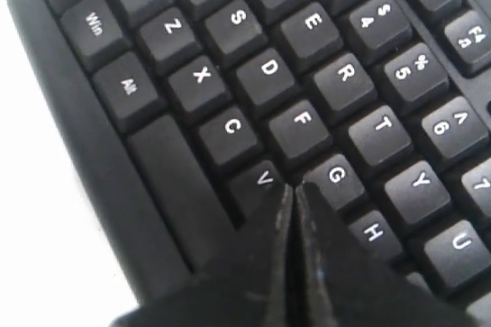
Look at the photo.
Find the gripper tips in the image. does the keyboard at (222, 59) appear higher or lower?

higher

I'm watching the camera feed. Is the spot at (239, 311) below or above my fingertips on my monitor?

below

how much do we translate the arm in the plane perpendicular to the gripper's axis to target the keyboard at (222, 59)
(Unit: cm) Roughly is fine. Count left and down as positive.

2, -4

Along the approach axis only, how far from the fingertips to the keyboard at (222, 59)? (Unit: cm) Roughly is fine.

3

